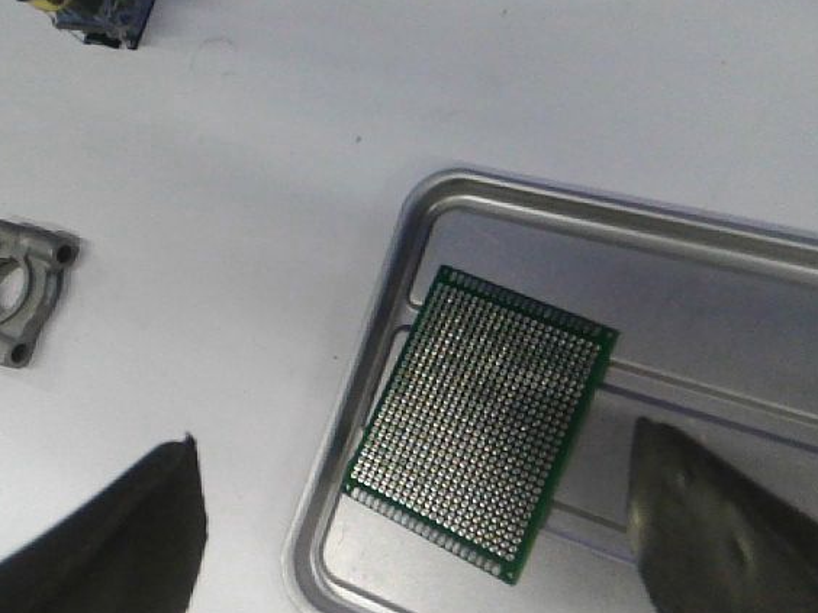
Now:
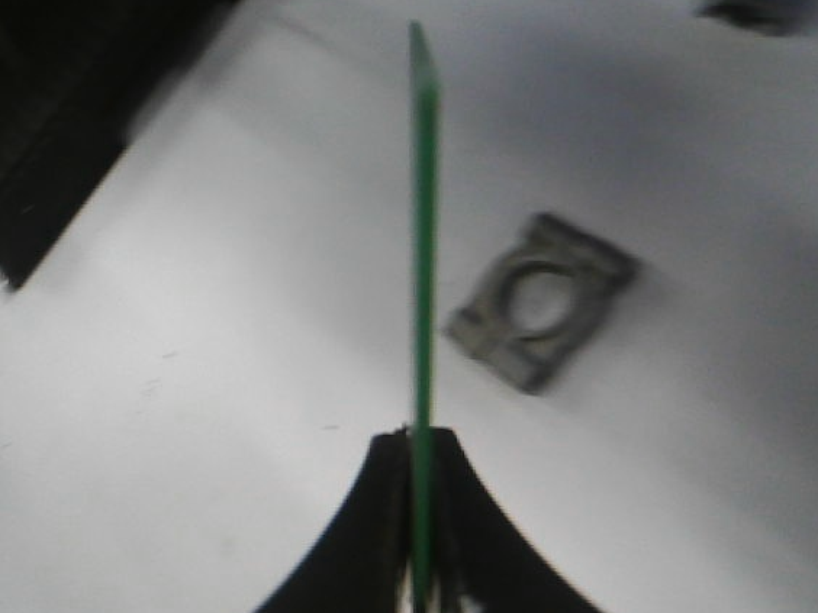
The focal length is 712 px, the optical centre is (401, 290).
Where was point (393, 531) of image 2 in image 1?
on the gripper
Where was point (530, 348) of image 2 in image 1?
[1, 329]
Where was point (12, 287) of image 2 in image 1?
out of view
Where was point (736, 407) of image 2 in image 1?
[156, 325]
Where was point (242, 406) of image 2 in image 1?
out of view
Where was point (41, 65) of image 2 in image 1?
out of view
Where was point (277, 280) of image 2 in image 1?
out of view
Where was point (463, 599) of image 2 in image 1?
on the gripper
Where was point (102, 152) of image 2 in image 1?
out of view
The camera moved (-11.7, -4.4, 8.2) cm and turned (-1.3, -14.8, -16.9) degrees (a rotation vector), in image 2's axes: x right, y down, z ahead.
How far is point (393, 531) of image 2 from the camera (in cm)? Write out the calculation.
Same point in image 1: it moves with the camera, so can't triangulate
Depth by eye ≈ 8.3 cm
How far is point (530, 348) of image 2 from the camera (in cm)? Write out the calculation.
Same point in image 1: (1, 329)
Lens distortion: small
With the camera's turn undone = (1, 329) rotated by (1.3, 14.8, 16.9) degrees = (222, 229)
Shift in x = 222 − 530 = -308 px
Pixels from centre = 222 − 401 = -179 px
Depth = (focal length × move right − pixels from centre × move ahead) / shift = (712 × (-11.7) − (-179) × 8.2) / (-308) = (-8330.4 − (-1467.8)) / (-308) = -6862.6 / (-308) = 22.3 cm
